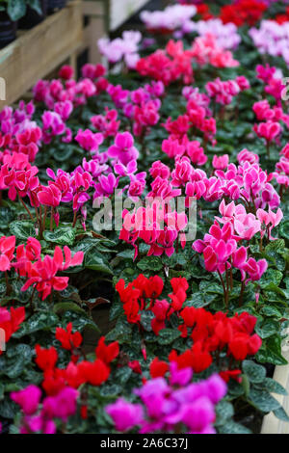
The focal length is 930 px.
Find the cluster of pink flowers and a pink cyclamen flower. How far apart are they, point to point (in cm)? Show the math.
Cluster of pink flowers: at (170, 405), depth ≈ 107.7 cm
Pink cyclamen flower: at (124, 414), depth ≈ 108.8 cm
Gap in the image plane ≈ 5.6 cm
Depth gap = 108.8 - 107.7 = 1.1 cm
Straight-line distance = √(gap in the image plane² + depth gap²) = √(5.6² + 1.1²) = 5.7 cm
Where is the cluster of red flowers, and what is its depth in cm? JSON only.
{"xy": [212, 342], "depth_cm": 126.6}
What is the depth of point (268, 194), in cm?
158.0
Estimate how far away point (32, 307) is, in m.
1.404
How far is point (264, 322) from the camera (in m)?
1.423
